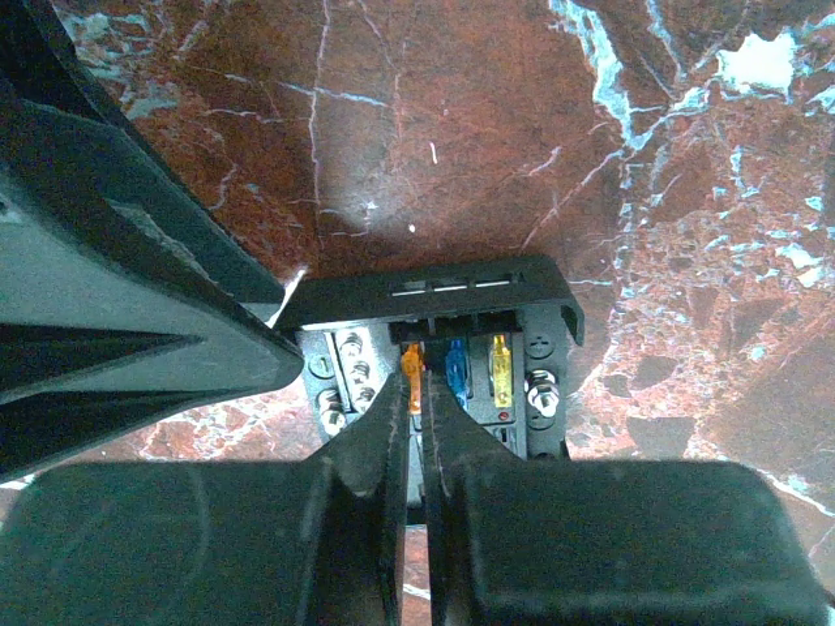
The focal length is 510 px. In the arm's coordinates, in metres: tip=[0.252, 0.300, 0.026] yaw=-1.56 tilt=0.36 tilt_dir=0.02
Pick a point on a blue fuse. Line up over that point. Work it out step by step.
Blue fuse: at (457, 359)
Spot straight below the gripper: (401, 379)
Gap right in the image ≈ 0.016 m
Gap up in the image ≈ 0.006 m
Image right, in the arm's axes = (cos(yaw), sin(yaw)) = (cos(-1.56), sin(-1.56)) = (0.011, -1.000)
Image up, in the arm's axes = (-sin(yaw), cos(yaw)) = (1.000, 0.011)
Move = gap right * image right + gap up * image up = 0.016 * (0.011, -1.000) + 0.006 * (1.000, 0.011) = (0.006, -0.016) m
Target = tip + move = (0.252, 0.300) + (0.006, -0.016) = (0.258, 0.284) m
Length of the move = sqrt(0.006^2 + (-0.016)^2) = 0.017 m
Lined up before moving (within 0.02 m)? 0.017 < 0.02, so yes
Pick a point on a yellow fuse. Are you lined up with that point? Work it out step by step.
Yellow fuse: at (500, 355)
Spot straight below the gripper: (401, 379)
Gap right in the image ≈ 0.028 m
Gap up in the image ≈ 0.009 m
Image right, in the arm's axes = (cos(yaw), sin(yaw)) = (cos(-1.56), sin(-1.56)) = (0.011, -1.000)
Image up, in the arm's axes = (-sin(yaw), cos(yaw)) = (1.000, 0.011)
Move = gap right * image right + gap up * image up = 0.028 * (0.011, -1.000) + 0.009 * (1.000, 0.011) = (0.009, -0.028) m
Target = tip + move = (0.252, 0.300) + (0.009, -0.028) = (0.261, 0.272) m
Length of the move = sqrt(0.009^2 + (-0.028)^2) = 0.029 m
Lined up (within 0.02 m)? 0.029 >= 0.02, so no
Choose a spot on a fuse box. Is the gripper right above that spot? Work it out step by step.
Fuse box: at (493, 325)
Spot straight below the gripper: (401, 379)
Gap right in the image ≈ 0.027 m
Gap up in the image ≈ 0.015 m
Image right, in the arm's axes = (cos(yaw), sin(yaw)) = (cos(-1.56), sin(-1.56)) = (0.011, -1.000)
Image up, in the arm's axes = (-sin(yaw), cos(yaw)) = (1.000, 0.011)
Move = gap right * image right + gap up * image up = 0.027 * (0.011, -1.000) + 0.015 * (1.000, 0.011) = (0.015, -0.027) m
Target = tip + move = (0.252, 0.300) + (0.015, -0.027) = (0.267, 0.273) m
Length of the move = sqrt(0.015^2 + (-0.027)^2) = 0.031 m
Lined up (within 0.02 m)? 0.031 >= 0.02, so no
